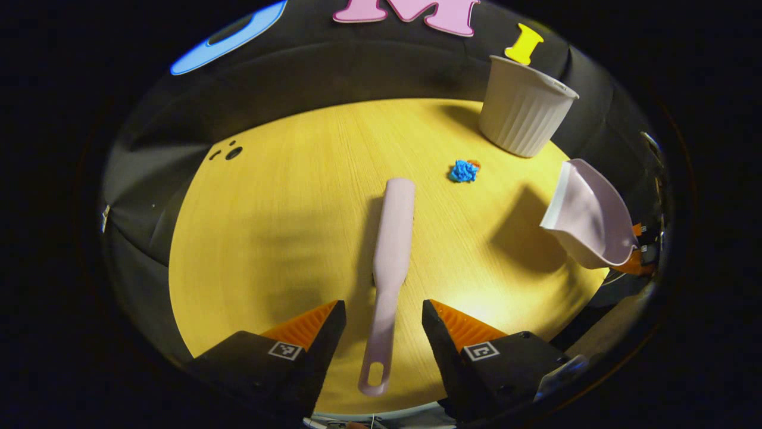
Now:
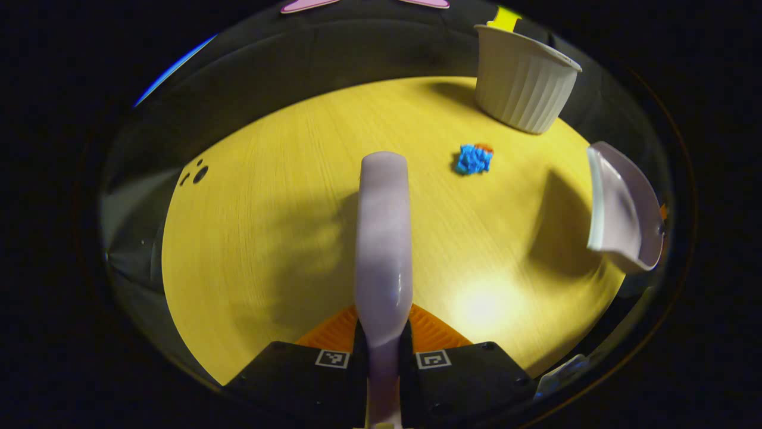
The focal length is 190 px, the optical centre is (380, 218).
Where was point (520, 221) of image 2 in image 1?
[495, 219]
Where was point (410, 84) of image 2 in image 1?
[426, 105]
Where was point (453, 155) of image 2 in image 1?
[450, 167]
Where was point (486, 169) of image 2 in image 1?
[472, 179]
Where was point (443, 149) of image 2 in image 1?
[442, 161]
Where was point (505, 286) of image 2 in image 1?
[478, 264]
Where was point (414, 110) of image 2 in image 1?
[425, 128]
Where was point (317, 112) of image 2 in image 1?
[347, 119]
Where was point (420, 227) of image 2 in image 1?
[417, 212]
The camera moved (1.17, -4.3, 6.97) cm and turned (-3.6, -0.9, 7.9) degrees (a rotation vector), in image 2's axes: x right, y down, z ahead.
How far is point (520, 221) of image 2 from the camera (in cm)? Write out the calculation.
Match in image 1: (495, 219)
Lens distortion: too large to triangulate
Depth: about 18.5 cm
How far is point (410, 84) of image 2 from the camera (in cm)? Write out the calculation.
Match in image 1: (426, 105)
Lens distortion: too large to triangulate
Depth: about 34.7 cm
